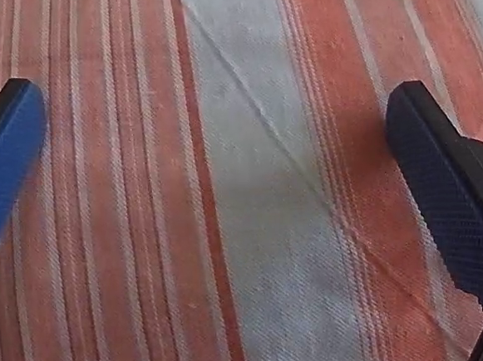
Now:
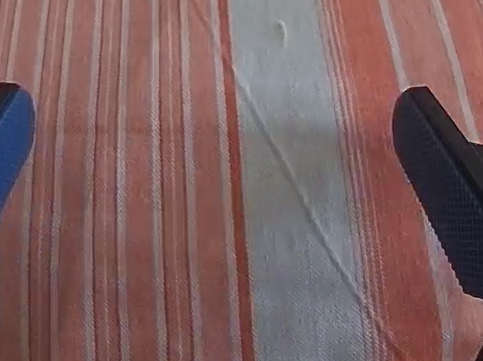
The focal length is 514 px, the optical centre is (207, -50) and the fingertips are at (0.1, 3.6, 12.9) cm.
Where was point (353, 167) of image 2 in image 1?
[306, 76]
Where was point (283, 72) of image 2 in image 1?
out of view
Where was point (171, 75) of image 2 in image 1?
[119, 2]
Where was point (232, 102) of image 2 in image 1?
[181, 23]
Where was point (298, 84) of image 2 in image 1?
[244, 2]
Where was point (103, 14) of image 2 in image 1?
out of view
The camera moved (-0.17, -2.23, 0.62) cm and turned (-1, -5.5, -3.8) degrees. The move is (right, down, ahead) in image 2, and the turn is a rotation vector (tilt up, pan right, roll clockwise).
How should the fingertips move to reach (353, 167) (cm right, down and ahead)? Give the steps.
In image 1: (306, 76)
Lens distortion: too large to triangulate
Estimated depth: about 11.5 cm
Right of the camera: about 3.6 cm
Down from the camera: about 5.4 cm
From the fingertips = (right, down, depth) - fingertips = (3.6, 5.4, 11.5) - (0.1, 3.6, 12.9) = (3.5, 1.8, -1.4) cm
Between the fingers? maybe
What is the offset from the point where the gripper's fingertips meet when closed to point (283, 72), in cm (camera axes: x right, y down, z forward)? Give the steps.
In image 1: out of view, so can't triangulate
Estimated depth: about 13.2 cm
Right of the camera = (x - centre x) * depth / focal length = (283 - 207) * 13.2 / 514 = 2.0 cm
Down from the camera = (y - centre y) * depth / focal length = (72 - (-50)) * 13.2 / 514 = 3.1 cm
From the fingertips = (right, down, depth) - fingertips = (2.0, 3.1, 13.2) - (0.1, 3.6, 12.9) = (1.9, -0.5, 0.3) cm
Between the fingers? yes
